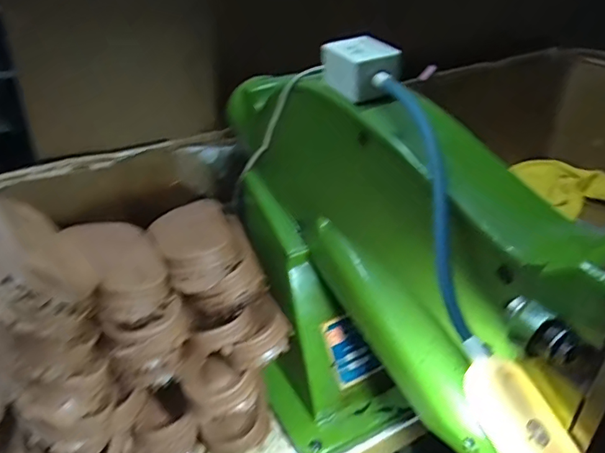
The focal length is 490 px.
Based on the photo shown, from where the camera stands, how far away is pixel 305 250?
50.2 centimetres

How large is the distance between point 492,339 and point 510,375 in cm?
5.2

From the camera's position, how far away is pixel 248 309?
48.9 cm

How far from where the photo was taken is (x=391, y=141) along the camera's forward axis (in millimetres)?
329

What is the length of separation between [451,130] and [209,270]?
244mm

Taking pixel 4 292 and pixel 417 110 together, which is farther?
pixel 4 292

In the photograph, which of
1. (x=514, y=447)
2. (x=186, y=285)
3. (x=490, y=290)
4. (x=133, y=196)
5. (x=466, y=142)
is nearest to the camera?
(x=514, y=447)

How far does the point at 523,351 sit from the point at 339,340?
0.983 feet

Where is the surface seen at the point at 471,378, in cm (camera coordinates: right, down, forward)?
(8.4, 7.6, 24.4)

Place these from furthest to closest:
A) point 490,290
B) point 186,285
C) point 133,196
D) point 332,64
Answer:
point 133,196 → point 186,285 → point 332,64 → point 490,290

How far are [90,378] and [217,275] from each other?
13.3cm

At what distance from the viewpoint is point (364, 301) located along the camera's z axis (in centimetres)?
42.3

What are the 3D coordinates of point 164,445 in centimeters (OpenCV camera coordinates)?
(-13.8, 21.9, 49.1)

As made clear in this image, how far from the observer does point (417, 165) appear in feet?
1.021

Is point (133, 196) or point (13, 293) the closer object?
point (13, 293)

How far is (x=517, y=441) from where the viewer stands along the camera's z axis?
0.228m

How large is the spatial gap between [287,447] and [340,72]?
38.8 centimetres

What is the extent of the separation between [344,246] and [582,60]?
64.1 cm

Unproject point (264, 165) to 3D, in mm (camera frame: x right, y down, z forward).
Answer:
(-44, -70, 564)

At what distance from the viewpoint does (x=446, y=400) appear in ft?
1.165

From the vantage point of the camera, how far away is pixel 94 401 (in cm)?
39.3

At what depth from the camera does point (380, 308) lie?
0.412m

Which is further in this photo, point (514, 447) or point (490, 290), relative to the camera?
point (490, 290)
